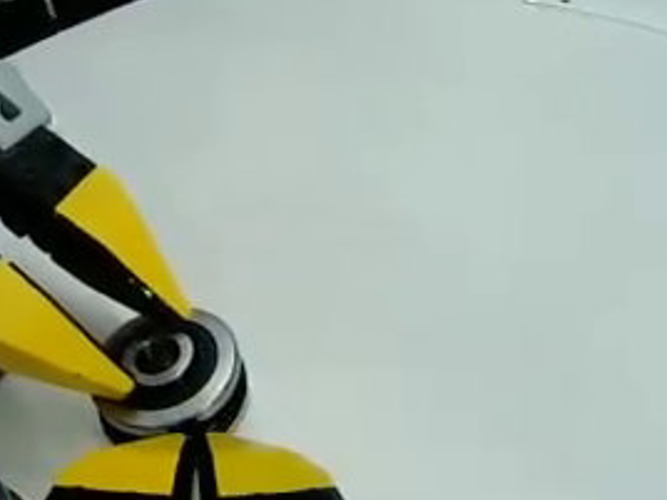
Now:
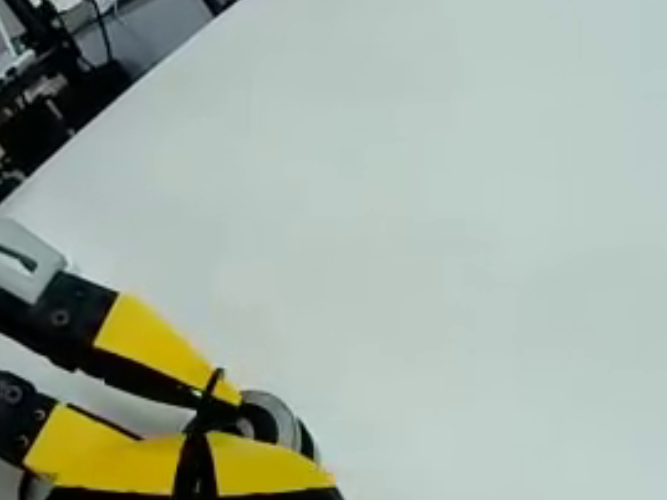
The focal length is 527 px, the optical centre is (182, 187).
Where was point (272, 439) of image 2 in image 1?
[211, 365]
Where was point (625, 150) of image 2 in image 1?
[626, 208]
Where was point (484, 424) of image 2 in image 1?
[439, 417]
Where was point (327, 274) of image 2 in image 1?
[305, 225]
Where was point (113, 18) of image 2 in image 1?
out of view
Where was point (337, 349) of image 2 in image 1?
[301, 300]
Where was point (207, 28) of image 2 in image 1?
out of view
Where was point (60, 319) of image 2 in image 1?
[29, 173]
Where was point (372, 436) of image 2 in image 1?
[320, 398]
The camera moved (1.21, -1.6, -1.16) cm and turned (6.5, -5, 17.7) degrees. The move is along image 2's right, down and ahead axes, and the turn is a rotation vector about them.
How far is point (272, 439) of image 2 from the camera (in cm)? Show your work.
Same point in image 1: (211, 365)
Lens distortion: too large to triangulate
Depth by eye ≈ 13.6 cm
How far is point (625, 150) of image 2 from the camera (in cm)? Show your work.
Same point in image 1: (626, 208)
Lens distortion: too large to triangulate
Depth by eye ≈ 14.6 cm
